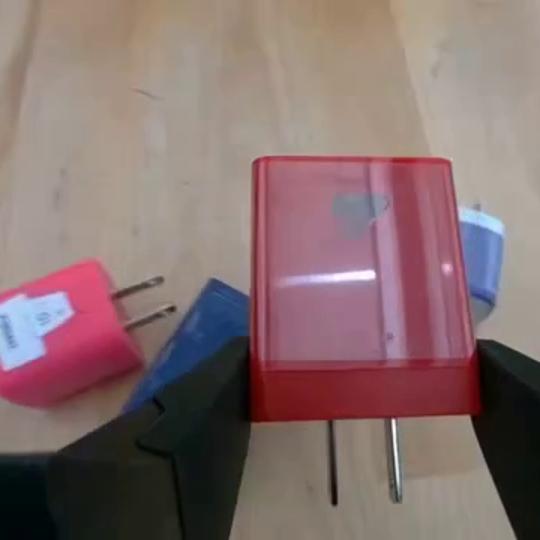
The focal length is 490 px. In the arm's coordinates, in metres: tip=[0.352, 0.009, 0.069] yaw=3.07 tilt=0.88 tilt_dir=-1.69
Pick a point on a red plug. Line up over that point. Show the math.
Red plug: at (362, 278)
Spot straight below the gripper: (359, 355)
Offset right in the image ≈ -0.002 m
Offset up in the image ≈ 0.009 m
Image right, in the arm's axes = (cos(yaw), sin(yaw)) = (cos(3.07), sin(3.07)) = (-0.997, 0.072)
Image up, in the arm's axes = (-sin(yaw), cos(yaw)) = (-0.072, -0.997)
Move = offset right × image right + offset up × image up = -0.002 × (-0.997, 0.072) + 0.009 × (-0.072, -0.997) = (0.001, -0.009) m
Target = tip + move = (0.352, 0.009) + (0.001, -0.009) = (0.353, 0.000) m
Distance to move = √(0.001² + (-0.009)²) = 0.009 m
Lined up to begin with (within 0.02 m)? 0.009 < 0.02, so yes
